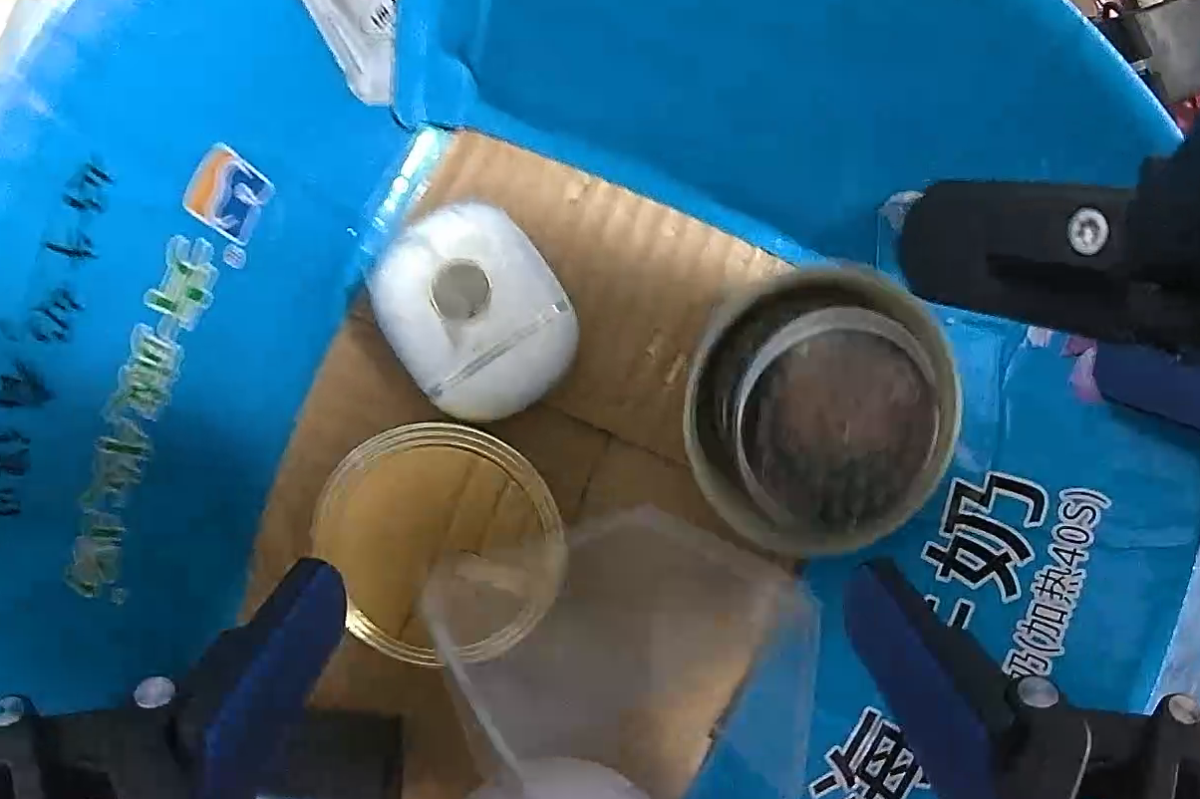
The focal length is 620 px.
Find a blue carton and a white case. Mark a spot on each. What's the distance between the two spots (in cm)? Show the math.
Blue carton: at (688, 4), depth ~ 12.9 cm
White case: at (478, 313), depth ~ 14.8 cm
Offset in the image plane ~ 9.2 cm
Depth offset = 14.8 - 12.9 = 1.9 cm
Total distance = sqrt(offset in the image plane**2 + depth offset**2) = sqrt(9.2**2 + 1.9**2) = 9.4 cm
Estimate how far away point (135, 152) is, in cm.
8.4
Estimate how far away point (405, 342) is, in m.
0.148
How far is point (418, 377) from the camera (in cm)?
15.1
